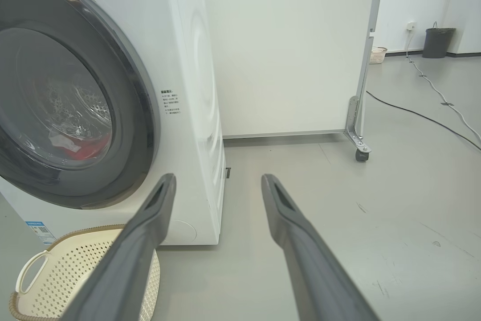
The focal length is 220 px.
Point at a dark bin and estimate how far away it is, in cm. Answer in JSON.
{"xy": [438, 34], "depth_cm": 201.4}
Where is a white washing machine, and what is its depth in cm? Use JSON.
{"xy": [72, 79], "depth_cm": 45.7}
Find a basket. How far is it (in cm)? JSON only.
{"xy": [74, 254], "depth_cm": 59.9}
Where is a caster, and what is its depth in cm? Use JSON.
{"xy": [361, 155], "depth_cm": 91.7}
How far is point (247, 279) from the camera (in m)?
0.58
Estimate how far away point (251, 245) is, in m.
0.66
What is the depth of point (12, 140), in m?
0.51
